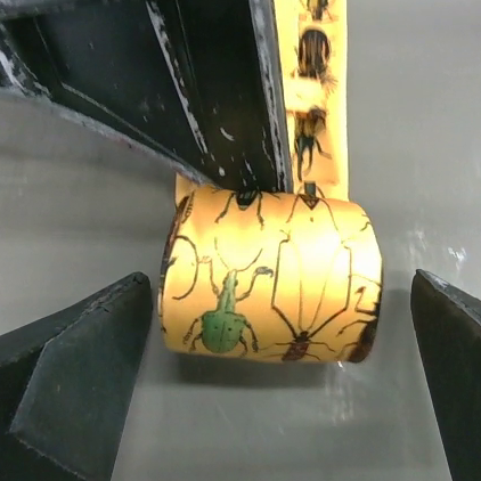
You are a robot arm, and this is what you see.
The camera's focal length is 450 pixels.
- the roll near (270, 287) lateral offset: left 2 mm
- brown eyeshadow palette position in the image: not in the image
